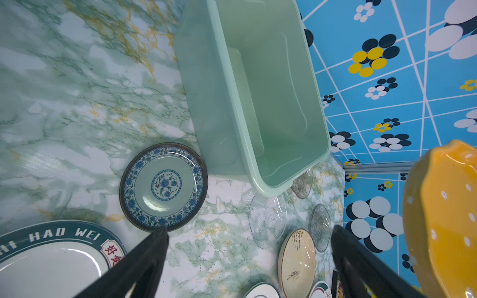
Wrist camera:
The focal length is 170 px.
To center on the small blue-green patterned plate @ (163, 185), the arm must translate left.
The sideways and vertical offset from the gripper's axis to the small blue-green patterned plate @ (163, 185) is 159 mm left and 130 mm down.
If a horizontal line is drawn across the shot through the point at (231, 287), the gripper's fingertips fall above it.
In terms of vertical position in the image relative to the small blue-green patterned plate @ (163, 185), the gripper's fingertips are further down.
